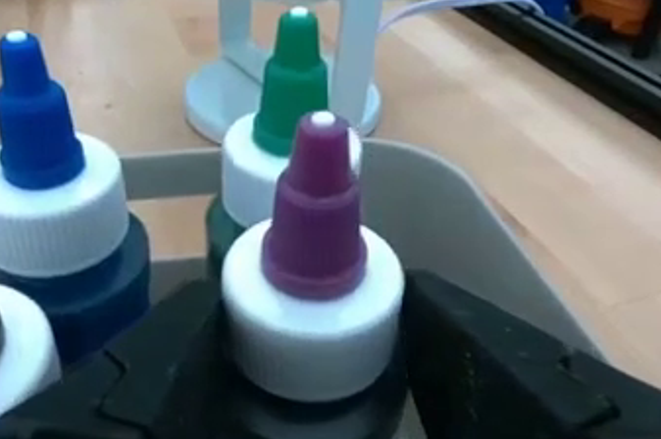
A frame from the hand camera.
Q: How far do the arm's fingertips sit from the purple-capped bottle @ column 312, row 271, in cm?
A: 2.0 centimetres
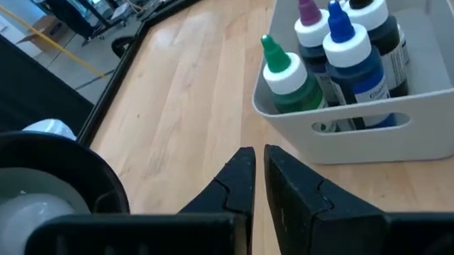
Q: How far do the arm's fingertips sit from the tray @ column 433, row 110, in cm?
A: 10.9 centimetres
